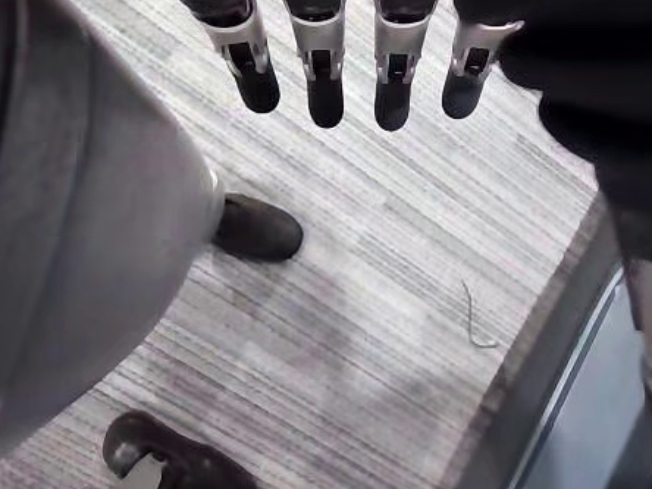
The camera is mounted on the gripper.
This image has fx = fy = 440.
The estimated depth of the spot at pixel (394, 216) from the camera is 23 in.
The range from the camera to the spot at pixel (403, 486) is 22 in.
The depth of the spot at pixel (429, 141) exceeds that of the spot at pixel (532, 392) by 4 in.
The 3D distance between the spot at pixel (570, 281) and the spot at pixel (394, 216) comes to 10 in.
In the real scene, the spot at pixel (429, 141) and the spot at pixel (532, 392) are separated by 13 in, point to point.
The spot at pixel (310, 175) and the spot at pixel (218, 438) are 13 in apart.
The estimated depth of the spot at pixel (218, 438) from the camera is 21 in.
